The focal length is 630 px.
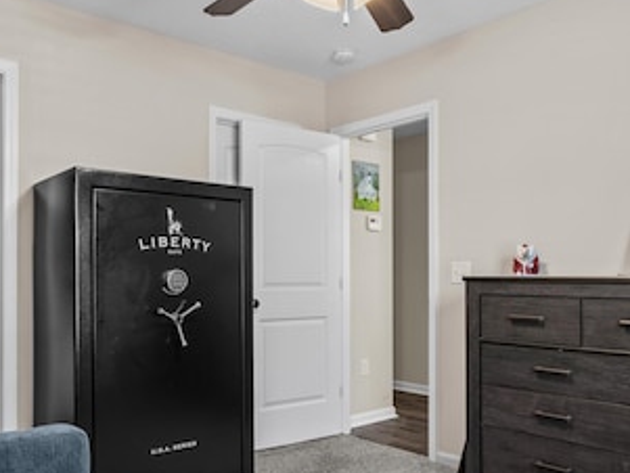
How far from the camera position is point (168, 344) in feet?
9.72

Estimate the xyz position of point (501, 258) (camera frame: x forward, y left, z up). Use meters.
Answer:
(3.47, -1.02, -0.13)

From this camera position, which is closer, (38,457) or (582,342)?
(38,457)

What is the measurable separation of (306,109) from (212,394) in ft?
7.45

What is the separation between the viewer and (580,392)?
2621 millimetres

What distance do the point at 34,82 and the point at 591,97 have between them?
2.80m

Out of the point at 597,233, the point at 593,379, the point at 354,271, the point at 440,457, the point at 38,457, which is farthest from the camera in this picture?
the point at 354,271

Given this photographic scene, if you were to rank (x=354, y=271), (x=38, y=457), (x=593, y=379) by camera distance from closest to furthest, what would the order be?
(x=38, y=457)
(x=593, y=379)
(x=354, y=271)

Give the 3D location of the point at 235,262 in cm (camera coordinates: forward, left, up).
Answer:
(327, 42, -15)

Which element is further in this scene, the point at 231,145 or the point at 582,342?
the point at 231,145

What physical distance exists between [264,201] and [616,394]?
7.62 feet

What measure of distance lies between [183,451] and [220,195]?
50.6 inches

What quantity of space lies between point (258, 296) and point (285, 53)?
1554 mm

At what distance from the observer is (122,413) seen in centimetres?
277

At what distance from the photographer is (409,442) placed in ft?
13.4

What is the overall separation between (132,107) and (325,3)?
1687 mm

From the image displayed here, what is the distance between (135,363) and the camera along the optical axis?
2843mm

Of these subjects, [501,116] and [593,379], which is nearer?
[593,379]

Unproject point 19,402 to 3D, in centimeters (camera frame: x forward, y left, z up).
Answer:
(306, 149, -84)

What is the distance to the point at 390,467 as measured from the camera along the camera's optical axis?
3.51 m

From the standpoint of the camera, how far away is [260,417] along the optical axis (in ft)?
12.7

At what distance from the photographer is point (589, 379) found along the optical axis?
2602mm

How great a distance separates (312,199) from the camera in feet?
14.0
